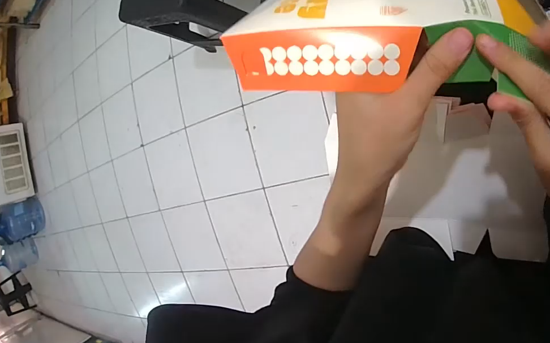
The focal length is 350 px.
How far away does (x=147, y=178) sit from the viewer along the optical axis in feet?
5.042

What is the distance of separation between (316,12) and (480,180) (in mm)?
254

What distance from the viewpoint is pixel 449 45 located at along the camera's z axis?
0.145 m

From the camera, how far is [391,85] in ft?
0.539

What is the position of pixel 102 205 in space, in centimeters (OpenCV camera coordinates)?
(-98.7, 18.4, 177.6)

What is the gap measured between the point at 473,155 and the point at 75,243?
2.308 meters

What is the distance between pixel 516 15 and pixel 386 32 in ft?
0.255

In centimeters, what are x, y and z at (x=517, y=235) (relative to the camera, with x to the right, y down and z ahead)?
(25.1, 7.2, 29.6)

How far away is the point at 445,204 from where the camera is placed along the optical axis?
341mm

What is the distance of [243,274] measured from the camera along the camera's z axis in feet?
4.604

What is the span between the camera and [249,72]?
0.627ft

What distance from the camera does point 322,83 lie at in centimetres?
17.7

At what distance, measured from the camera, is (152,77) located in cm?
142.0

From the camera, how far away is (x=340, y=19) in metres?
0.162

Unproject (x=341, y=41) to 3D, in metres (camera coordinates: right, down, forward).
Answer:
(0.031, -0.066, 0.163)
